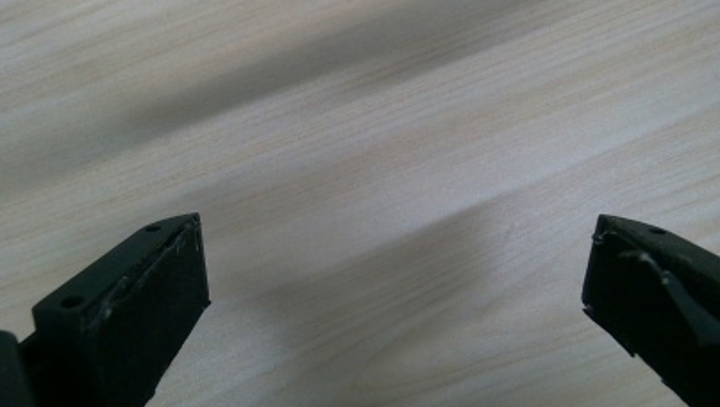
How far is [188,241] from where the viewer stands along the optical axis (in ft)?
0.271

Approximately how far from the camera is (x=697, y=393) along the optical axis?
61 millimetres

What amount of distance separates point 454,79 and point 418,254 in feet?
0.190

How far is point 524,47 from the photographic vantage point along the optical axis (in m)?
0.128

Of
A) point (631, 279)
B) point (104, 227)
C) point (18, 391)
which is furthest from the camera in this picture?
point (104, 227)

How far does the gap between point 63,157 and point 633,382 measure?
0.649ft

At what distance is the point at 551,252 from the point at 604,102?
0.176 feet

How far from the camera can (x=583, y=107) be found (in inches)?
5.08

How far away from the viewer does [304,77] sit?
0.405 feet

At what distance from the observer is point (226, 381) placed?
0.394 ft

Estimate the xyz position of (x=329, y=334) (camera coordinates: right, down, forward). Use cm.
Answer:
(-1.0, 4.2, 12.2)

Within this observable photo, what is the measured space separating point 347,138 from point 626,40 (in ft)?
0.328

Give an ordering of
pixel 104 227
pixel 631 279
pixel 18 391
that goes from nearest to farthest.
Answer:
pixel 18 391 → pixel 631 279 → pixel 104 227

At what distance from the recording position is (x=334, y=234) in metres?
0.123

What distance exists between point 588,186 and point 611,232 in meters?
0.057

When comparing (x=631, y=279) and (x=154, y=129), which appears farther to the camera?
(x=154, y=129)

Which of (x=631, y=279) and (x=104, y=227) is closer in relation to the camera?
(x=631, y=279)

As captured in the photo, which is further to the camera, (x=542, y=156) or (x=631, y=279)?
(x=542, y=156)

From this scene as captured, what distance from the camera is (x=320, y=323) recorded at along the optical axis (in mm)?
122

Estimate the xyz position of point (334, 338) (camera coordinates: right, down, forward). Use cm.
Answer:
(-0.8, 4.3, 12.3)

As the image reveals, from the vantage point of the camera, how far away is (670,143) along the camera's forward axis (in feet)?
0.429

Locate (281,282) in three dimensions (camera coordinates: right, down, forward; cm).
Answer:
(-2.5, 2.5, 12.2)
